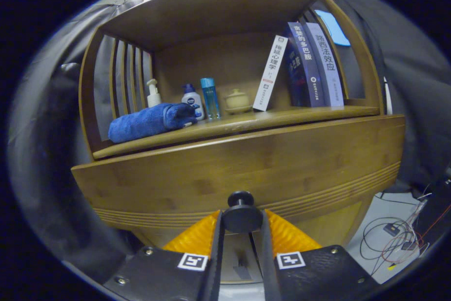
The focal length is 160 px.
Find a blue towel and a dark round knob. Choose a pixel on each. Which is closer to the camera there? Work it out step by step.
Blue towel: at (165, 118), depth ≈ 24.3 cm
Dark round knob: at (241, 197), depth ≈ 15.8 cm
Depths: 15.8 < 24.3
Closer: dark round knob
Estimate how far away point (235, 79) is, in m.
0.487
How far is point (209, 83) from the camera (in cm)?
41.1
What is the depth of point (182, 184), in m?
0.153
